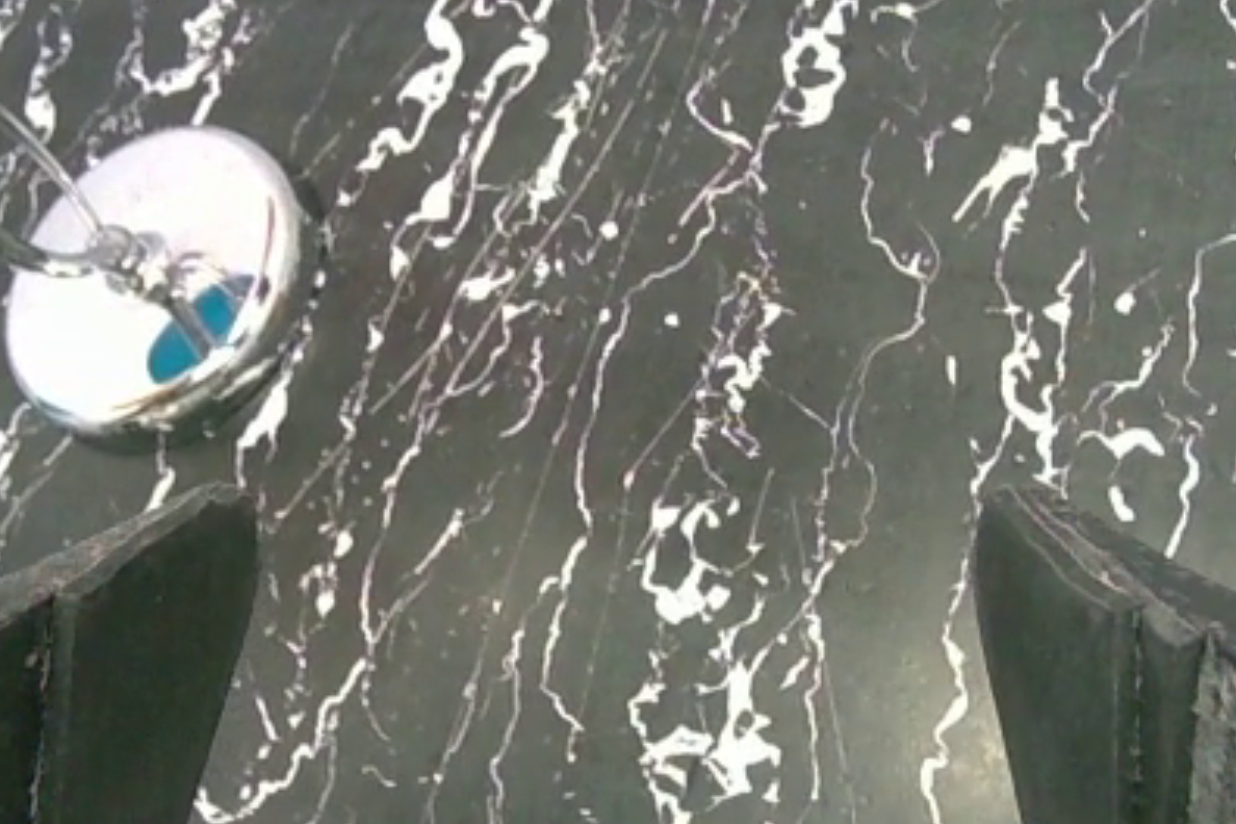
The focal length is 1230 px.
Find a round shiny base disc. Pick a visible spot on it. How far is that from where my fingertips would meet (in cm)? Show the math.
Where the fingertips would meet: at (612, 509), depth ~ 14.9 cm
Round shiny base disc: at (104, 360), depth ~ 49.4 cm
Forward = object depth - fingertip depth = 49.4 - 14.9 = 34.5 cm
Right of the fingertips ~ -22.5 cm
Down from the fingertips ~ -2.1 cm
Straight-line distance = sqrt(forward**2 + right**2 + down**2) = sqrt(34.5**2 + (-22.5)**2 + (-2.1)**2) = 41.2 cm
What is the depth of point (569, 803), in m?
0.390
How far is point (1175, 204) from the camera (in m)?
0.406
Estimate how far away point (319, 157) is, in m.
0.532
